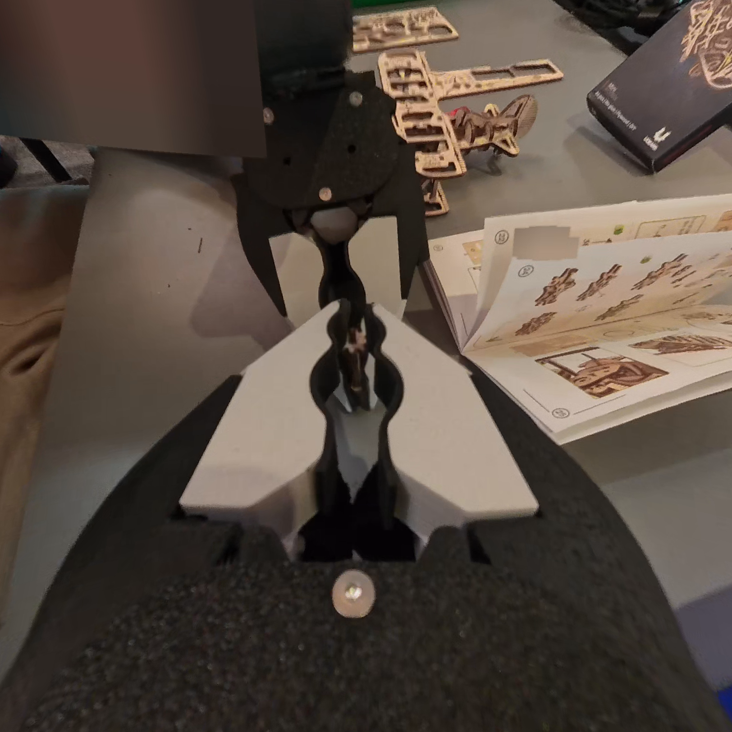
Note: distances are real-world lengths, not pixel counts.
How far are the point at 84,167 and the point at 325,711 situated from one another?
6.088ft

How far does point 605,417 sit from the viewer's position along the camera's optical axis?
0.148 meters

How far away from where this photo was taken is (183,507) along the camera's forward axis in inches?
2.59

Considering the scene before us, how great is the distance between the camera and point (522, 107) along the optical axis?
10.78 inches

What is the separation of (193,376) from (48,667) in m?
0.189

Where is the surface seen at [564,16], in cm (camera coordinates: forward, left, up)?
(44.5, -25.5, 45.3)

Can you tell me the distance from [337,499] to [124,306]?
196 mm

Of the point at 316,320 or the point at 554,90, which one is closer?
the point at 316,320

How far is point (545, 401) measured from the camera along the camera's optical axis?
0.162m

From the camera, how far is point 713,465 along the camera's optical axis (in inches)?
7.73

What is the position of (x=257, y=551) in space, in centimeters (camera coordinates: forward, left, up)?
(5.9, 1.7, -2.9)

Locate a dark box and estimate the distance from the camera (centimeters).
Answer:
[700, 65], 26.4 centimeters

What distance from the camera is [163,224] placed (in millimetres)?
282

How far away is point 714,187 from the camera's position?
0.962 ft

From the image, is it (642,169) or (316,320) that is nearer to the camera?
(316,320)

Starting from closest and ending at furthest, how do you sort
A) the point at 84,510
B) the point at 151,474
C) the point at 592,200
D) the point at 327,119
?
the point at 151,474, the point at 327,119, the point at 84,510, the point at 592,200

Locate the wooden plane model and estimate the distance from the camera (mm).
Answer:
(466, 130), 276 mm

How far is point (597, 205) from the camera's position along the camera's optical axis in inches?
11.29

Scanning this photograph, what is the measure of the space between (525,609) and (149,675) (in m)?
0.047
